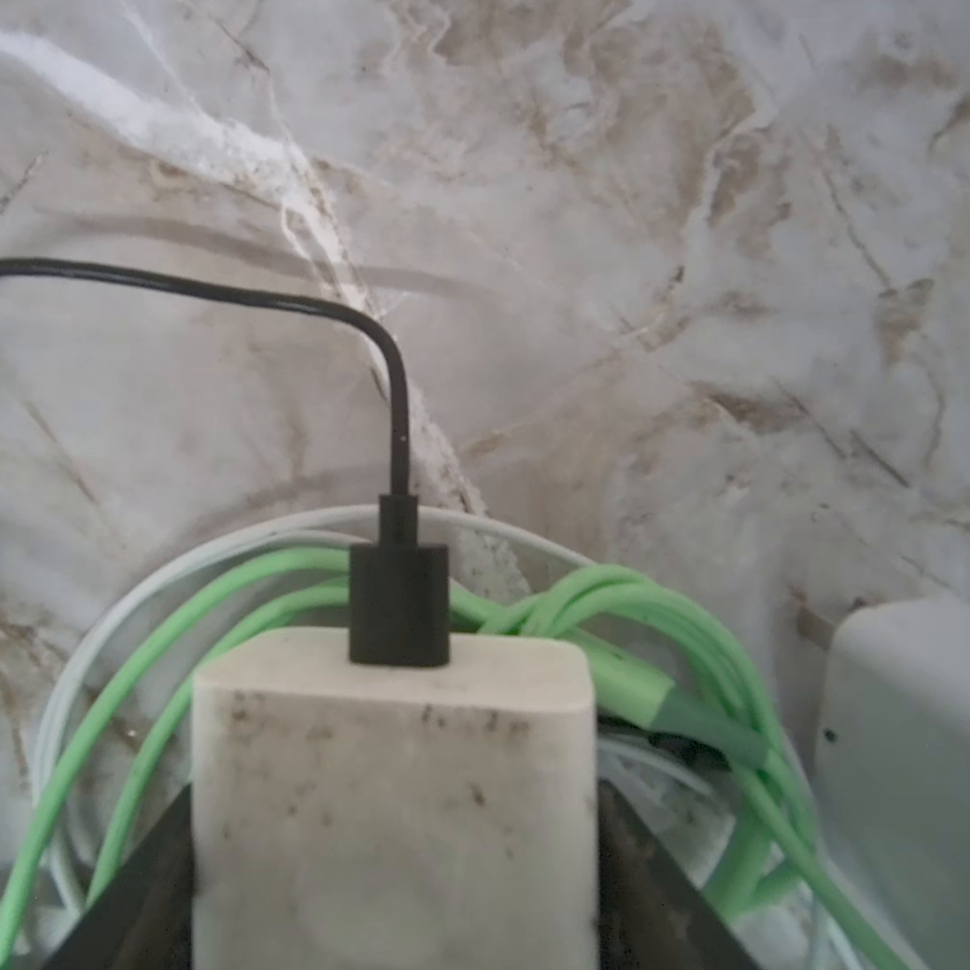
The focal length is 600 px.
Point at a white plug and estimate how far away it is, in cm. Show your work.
Position in the image: (389, 773)
Edges: (193, 818), (596, 818)
Size in the image = 596 - 193 = 403 px
Physical size ≈ 5.0 cm
Depth = focal length * physical size / size in the image = 600 * 5.0 / 403 = 7.4 cm
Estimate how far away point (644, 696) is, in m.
0.100
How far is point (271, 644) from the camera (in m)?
0.093
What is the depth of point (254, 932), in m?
0.075
